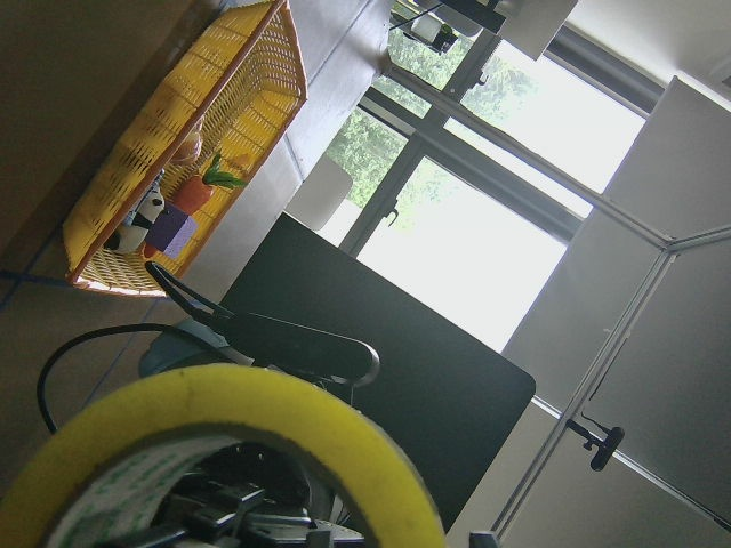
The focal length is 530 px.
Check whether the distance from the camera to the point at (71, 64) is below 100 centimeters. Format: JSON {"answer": true}
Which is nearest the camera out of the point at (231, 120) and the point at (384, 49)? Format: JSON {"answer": "point at (231, 120)"}
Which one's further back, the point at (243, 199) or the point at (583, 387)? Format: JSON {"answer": "point at (583, 387)"}
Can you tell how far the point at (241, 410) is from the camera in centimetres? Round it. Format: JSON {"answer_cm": 17}
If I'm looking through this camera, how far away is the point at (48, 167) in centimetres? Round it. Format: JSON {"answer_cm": 52}
